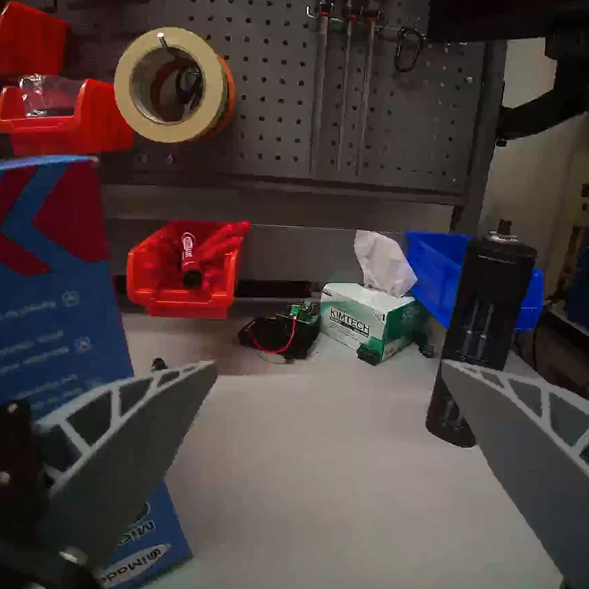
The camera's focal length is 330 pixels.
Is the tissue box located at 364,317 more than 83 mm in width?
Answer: Yes.
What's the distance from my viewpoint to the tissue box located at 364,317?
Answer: 44.4 cm.
